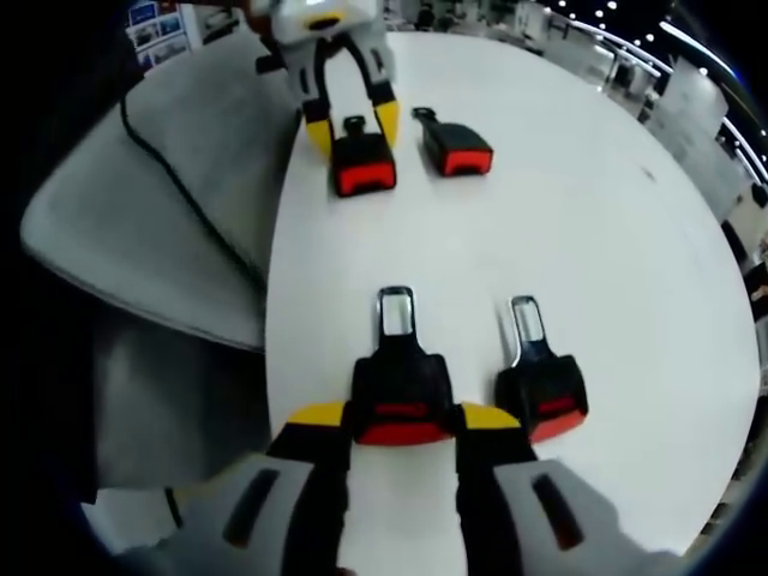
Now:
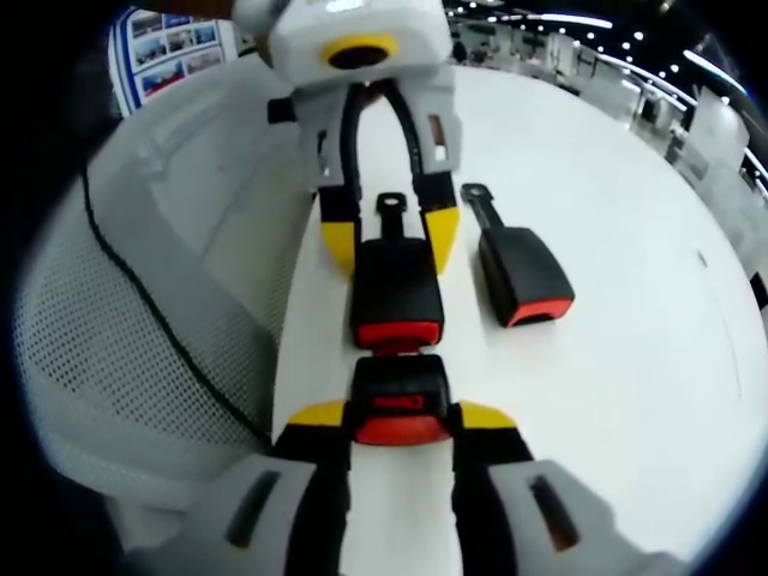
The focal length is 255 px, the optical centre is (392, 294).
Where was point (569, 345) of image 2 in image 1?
[501, 192]
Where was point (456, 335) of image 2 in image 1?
[407, 184]
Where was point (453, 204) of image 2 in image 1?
[393, 99]
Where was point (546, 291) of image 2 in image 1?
[470, 145]
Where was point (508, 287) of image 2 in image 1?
[441, 146]
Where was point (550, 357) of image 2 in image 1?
[485, 197]
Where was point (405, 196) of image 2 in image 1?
[363, 117]
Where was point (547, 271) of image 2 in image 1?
[471, 139]
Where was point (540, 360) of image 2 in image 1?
[477, 198]
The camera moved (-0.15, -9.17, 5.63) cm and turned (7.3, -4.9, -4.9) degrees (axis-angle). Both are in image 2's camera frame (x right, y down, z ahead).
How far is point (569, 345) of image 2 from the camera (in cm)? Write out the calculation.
Same point in image 1: (501, 192)
Lens distortion: too large to triangulate
Estimated depth ≈ 14.4 cm
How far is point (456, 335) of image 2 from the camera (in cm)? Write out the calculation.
Same point in image 1: (407, 184)
Lens distortion: too large to triangulate
Estimated depth ≈ 15.6 cm
